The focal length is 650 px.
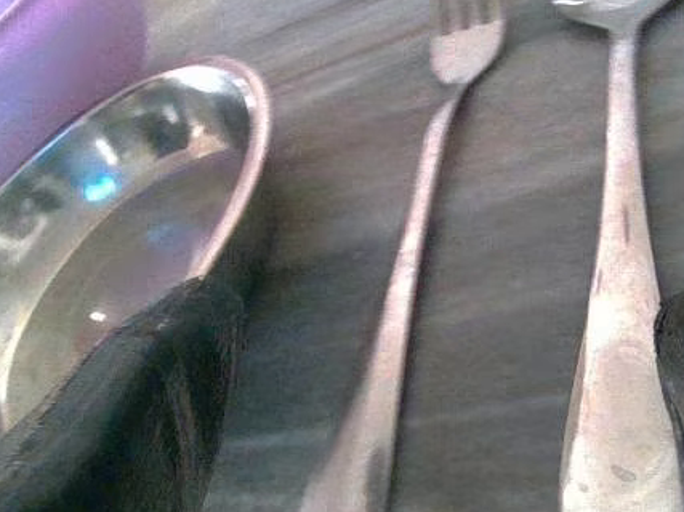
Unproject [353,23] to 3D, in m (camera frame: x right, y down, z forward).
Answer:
(0.004, -0.076, 0.212)

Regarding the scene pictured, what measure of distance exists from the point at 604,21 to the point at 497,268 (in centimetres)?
6.8

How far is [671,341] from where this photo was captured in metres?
0.092

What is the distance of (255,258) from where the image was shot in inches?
6.31

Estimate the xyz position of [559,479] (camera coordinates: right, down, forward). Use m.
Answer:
(0.033, 0.034, 0.094)

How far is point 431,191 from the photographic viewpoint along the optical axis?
0.146 m

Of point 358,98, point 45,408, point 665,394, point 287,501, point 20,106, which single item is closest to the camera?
point 45,408

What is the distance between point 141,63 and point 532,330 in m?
0.215

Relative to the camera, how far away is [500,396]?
0.355ft

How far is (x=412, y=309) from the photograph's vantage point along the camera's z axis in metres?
0.131

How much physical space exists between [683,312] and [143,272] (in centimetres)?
14.9

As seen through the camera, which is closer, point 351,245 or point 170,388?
point 170,388

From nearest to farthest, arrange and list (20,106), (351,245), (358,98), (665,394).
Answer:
(665,394)
(351,245)
(358,98)
(20,106)

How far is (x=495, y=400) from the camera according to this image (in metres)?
0.108

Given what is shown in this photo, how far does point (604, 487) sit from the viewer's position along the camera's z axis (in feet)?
0.289

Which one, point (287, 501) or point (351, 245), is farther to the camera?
point (351, 245)

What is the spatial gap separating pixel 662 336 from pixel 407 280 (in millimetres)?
53

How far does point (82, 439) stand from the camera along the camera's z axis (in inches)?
2.41

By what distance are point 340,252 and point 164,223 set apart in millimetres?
72

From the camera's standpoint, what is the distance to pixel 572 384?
0.332 ft

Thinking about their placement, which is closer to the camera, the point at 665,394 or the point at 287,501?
the point at 665,394

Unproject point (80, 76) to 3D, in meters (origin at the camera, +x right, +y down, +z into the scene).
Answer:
(-0.093, -0.064, 0.241)
